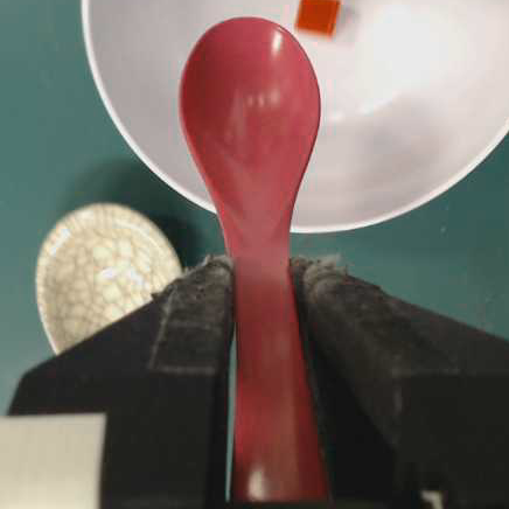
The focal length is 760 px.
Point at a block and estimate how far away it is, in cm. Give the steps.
Pixel: (319, 13)
Endpoints: (298, 10), (337, 19)
Size in the image = sqrt((337 - 298)**2 + (19 - 10)**2) = 40 px
True size ~ 1.5 cm
Distance = focal length * true size / size in the image = 760 * 1.5 / 40 = 28.5 cm
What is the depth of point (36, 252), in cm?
34.3
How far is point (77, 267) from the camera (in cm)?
32.5
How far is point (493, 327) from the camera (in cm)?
31.5
